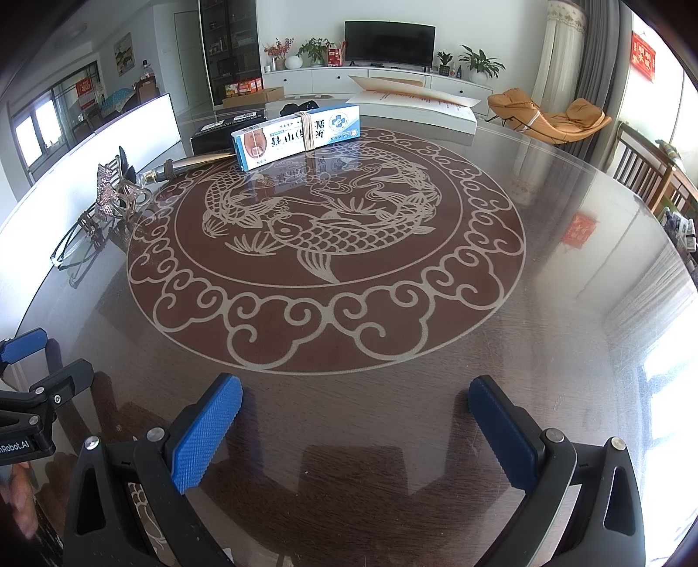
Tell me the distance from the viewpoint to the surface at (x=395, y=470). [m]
0.093

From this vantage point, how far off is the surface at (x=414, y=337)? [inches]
5.1

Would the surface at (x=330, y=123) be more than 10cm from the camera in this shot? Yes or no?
yes

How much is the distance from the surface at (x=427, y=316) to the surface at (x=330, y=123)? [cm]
23.8

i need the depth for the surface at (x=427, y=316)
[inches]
5.4

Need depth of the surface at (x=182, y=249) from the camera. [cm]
17.0

